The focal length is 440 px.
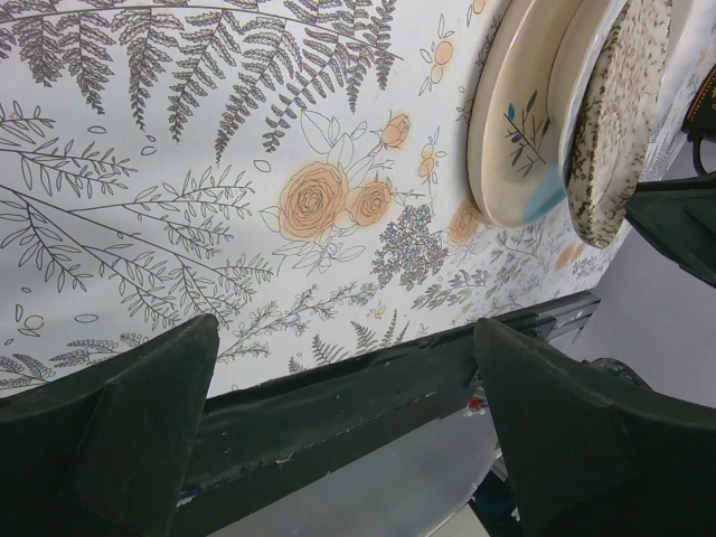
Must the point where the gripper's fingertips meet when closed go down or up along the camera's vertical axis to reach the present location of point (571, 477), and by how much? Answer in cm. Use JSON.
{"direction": "down", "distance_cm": 2.2}

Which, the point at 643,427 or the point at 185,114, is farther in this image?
the point at 185,114

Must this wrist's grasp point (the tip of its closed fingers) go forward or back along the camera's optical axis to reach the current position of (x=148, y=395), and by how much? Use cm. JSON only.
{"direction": "back", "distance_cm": 5.0}

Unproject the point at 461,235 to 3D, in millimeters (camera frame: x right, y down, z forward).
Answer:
(82, -27, 321)

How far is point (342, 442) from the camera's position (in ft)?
1.22

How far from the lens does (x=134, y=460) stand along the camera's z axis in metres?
0.09

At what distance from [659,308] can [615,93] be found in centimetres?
54.4

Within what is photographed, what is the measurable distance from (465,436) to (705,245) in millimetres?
446

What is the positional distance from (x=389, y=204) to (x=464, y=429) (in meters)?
0.47

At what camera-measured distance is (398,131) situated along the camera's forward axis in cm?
22.3

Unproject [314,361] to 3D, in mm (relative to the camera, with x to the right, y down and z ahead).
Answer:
(-22, 57, 281)

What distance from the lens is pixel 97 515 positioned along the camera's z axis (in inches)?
3.17

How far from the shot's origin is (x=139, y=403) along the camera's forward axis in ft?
0.31

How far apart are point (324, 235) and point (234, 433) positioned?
0.14m

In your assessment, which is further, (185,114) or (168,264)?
(168,264)

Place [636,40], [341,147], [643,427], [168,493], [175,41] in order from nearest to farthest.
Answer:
[643,427] < [168,493] < [175,41] < [341,147] < [636,40]

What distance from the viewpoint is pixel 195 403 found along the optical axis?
0.13 metres

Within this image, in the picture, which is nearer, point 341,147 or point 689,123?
point 341,147

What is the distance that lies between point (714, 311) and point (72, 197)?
0.81 metres

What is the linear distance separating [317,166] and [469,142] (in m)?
0.11

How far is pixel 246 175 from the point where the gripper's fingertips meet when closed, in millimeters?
76

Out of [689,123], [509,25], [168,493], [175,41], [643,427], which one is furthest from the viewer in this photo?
[689,123]

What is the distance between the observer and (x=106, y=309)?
16.8 cm

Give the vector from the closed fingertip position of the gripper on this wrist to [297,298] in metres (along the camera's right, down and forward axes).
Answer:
(-0.027, -0.004, 0.089)

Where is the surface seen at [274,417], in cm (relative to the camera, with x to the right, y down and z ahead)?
(-4.9, 9.5, 28.7)

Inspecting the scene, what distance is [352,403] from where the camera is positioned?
34.9cm

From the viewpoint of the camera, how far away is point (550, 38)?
0.25 meters
